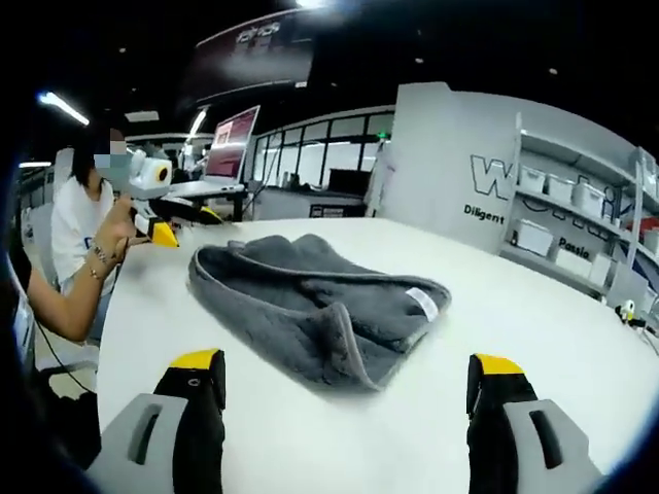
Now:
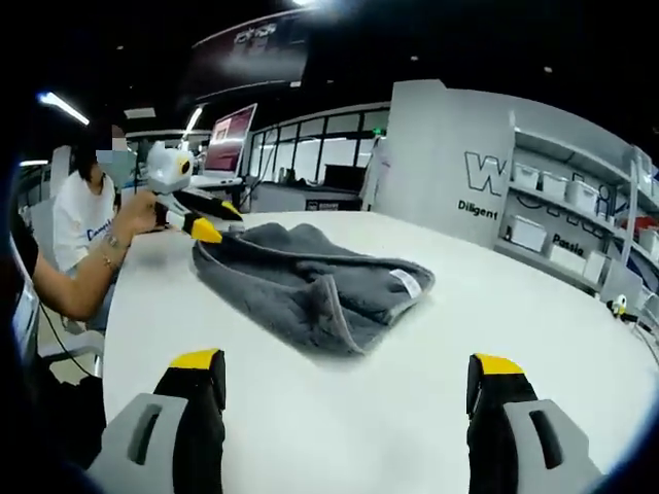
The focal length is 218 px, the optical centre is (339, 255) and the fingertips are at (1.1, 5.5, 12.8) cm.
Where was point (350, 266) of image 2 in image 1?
[361, 284]
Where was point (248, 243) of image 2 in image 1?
[248, 260]
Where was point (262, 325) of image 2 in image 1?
[266, 357]
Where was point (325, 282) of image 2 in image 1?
[337, 313]
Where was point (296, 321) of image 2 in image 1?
[304, 355]
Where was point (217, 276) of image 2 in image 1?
[216, 298]
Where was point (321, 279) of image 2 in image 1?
[332, 308]
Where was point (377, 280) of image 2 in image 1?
[391, 300]
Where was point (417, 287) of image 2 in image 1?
[434, 308]
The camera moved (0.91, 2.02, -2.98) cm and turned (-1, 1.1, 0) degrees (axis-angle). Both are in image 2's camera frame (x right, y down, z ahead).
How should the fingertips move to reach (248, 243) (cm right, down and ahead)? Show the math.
Match in image 1: (248, 260)
Lens distortion: too large to triangulate
Estimated depth ≈ 32.4 cm
Right of the camera ≈ -14.5 cm
Down from the camera ≈ -2.0 cm
From the fingertips = (right, down, depth) - fingertips = (-14.5, -2.0, 32.4) - (1.1, 5.5, 12.8) = (-15.6, -7.5, 19.6) cm
Between the fingers? no
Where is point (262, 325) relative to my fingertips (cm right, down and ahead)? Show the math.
Match in image 1: (266, 357)
Lens distortion: too large to triangulate
Estimated depth ≈ 21.7 cm
Right of the camera ≈ -8.4 cm
Down from the camera ≈ 7.6 cm
From the fingertips = (right, down, depth) - fingertips = (-8.4, 7.6, 21.7) - (1.1, 5.5, 12.8) = (-9.5, 2.1, 8.9) cm
Between the fingers? no
